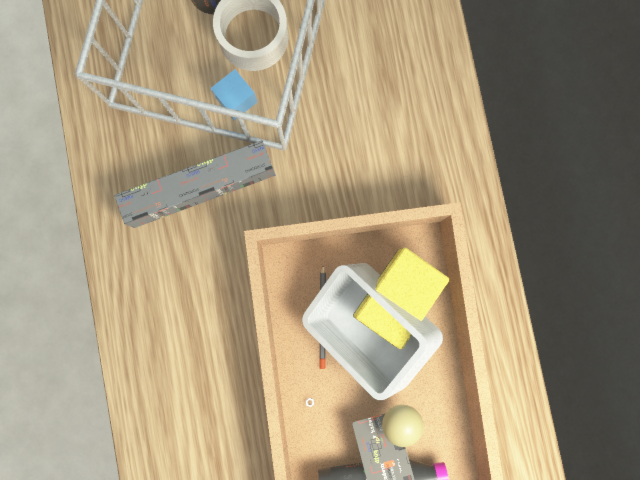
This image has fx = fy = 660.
Of pixel (43, 354) and the ball @ (402, 425), which lies nearer to the camera?
a: pixel (43, 354) b: the ball @ (402, 425)
b
Tell me how far into the scene the bin @ (362, 342) sits, measured from the camera.
a: 819 millimeters b: 1699 millimeters
a
Give me the direct distance from the ball @ (402, 425) to the bin @ (362, 342).
a: 72 millimeters b: 45 millimeters c: 117 millimeters
c
i need the depth for pixel (369, 377)
a: 2512 millimeters b: 1149 millimeters c: 1699 millimeters d: 777 millimeters
d
Along the viewing direction, how far away is the block @ (234, 93)?
a: 838 millimeters b: 1755 millimeters
a
